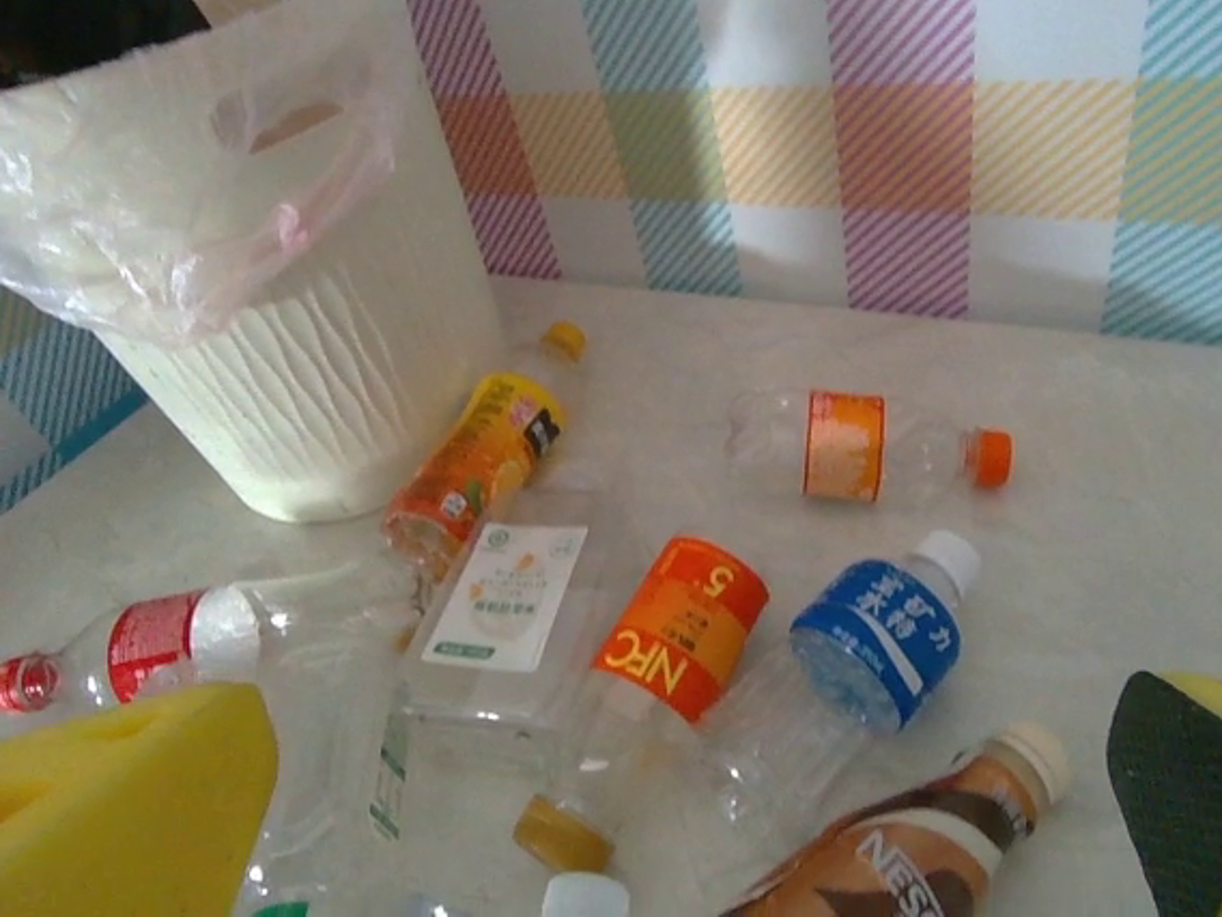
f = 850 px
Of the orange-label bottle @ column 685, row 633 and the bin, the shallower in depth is the orange-label bottle.
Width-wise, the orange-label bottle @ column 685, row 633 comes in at 5.5 cm.
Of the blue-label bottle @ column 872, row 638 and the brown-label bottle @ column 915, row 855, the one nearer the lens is the brown-label bottle.
